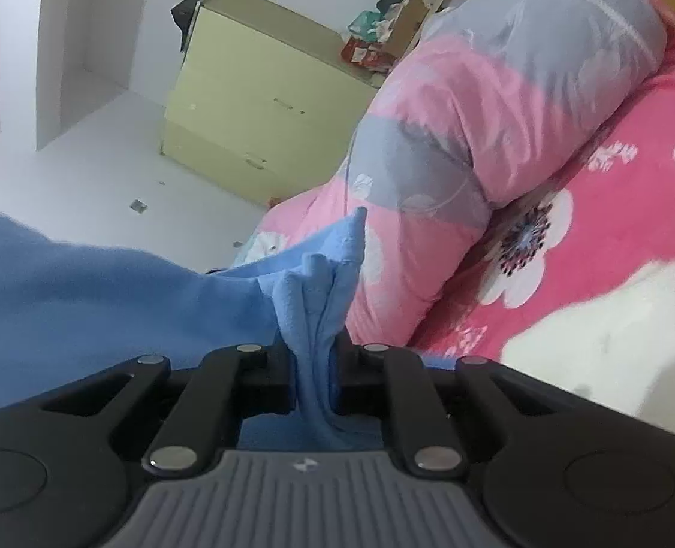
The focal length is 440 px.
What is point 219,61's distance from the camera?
213.8 centimetres

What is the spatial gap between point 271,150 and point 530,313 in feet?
7.126

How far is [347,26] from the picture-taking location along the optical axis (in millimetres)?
2211

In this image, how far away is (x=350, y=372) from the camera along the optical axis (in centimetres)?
9.6

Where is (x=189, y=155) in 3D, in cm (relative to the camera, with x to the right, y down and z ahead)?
(-92.6, -74.1, 260.8)

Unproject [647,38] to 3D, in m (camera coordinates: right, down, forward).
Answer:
(0.419, -0.290, 0.416)

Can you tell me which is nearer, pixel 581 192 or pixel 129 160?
pixel 581 192

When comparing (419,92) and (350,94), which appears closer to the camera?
(419,92)

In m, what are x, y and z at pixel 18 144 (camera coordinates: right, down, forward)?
(-1.945, -0.758, 2.112)

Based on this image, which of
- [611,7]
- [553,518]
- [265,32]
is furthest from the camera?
[265,32]

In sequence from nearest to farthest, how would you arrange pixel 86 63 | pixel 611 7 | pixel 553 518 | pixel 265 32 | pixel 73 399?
pixel 553 518, pixel 73 399, pixel 611 7, pixel 265 32, pixel 86 63

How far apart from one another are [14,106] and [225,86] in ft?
4.250

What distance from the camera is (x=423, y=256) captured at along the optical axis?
0.684 metres

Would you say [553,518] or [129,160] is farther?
[129,160]

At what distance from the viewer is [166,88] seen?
2.649 metres

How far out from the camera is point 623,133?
1.694 feet

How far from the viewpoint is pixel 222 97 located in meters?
2.294

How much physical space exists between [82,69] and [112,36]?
0.376 metres

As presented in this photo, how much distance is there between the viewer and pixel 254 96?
2266 millimetres

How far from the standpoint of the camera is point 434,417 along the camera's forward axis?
0.070m

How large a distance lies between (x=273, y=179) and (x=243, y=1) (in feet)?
3.589

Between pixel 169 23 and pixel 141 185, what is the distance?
3.450 feet

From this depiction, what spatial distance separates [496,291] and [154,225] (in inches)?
83.18
